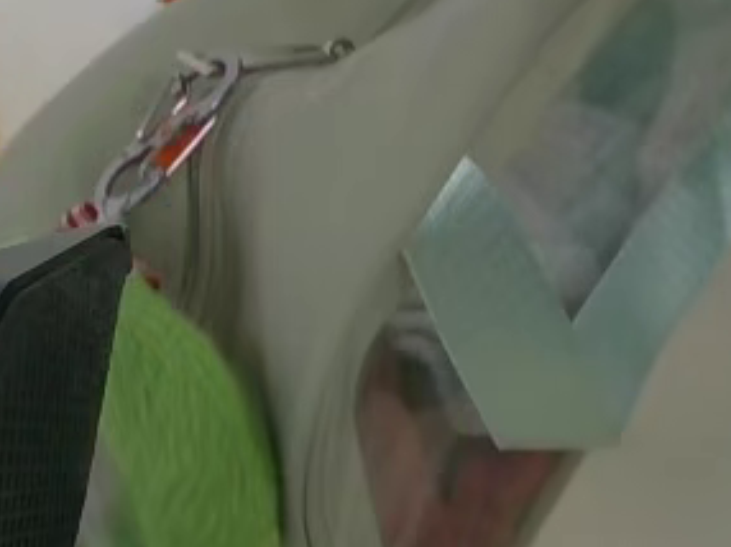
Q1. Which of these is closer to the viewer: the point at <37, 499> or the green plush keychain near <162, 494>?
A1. the point at <37, 499>

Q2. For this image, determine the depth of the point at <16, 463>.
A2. ~7.5 cm

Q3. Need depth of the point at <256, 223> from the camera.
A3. ~16.6 cm

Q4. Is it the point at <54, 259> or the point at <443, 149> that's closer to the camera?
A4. the point at <54, 259>

